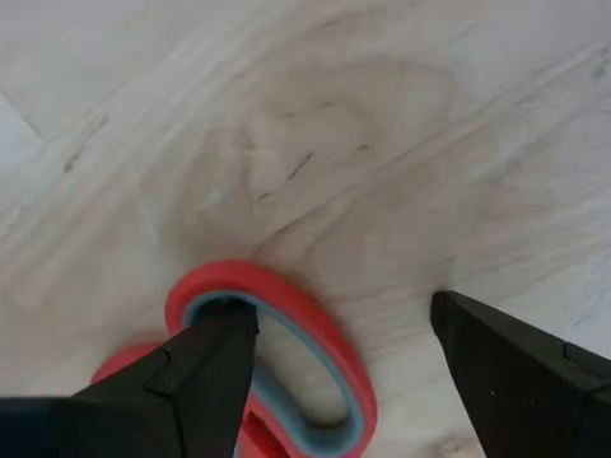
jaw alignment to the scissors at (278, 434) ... Left: 0.018m / down: 0.034m.
